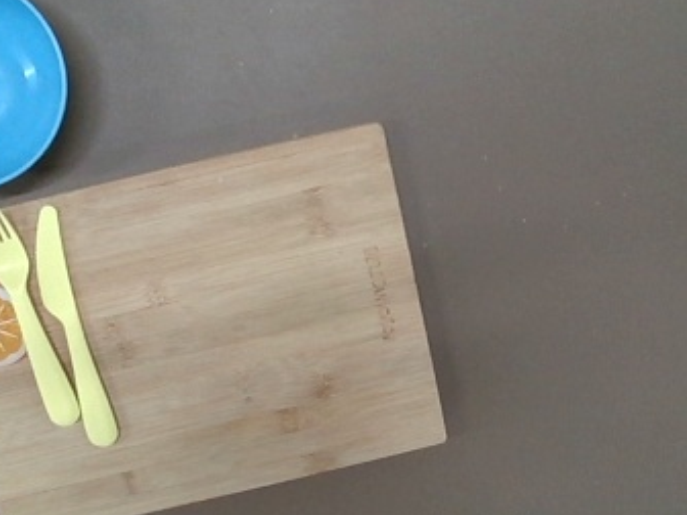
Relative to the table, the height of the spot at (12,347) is 2 cm.
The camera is 56 cm above the table.
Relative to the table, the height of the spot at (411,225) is 0 cm.
